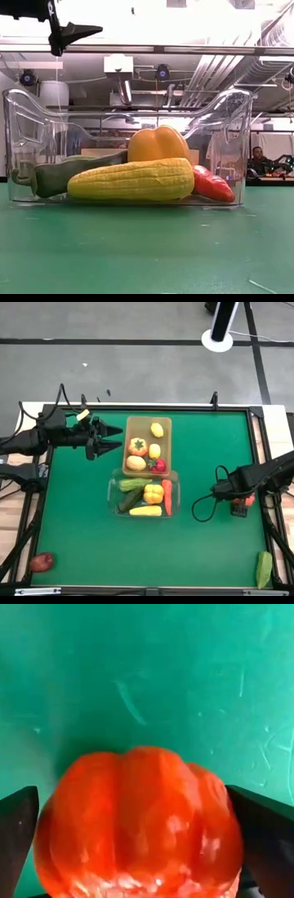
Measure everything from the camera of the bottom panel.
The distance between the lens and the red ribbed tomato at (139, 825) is 0.078 m.
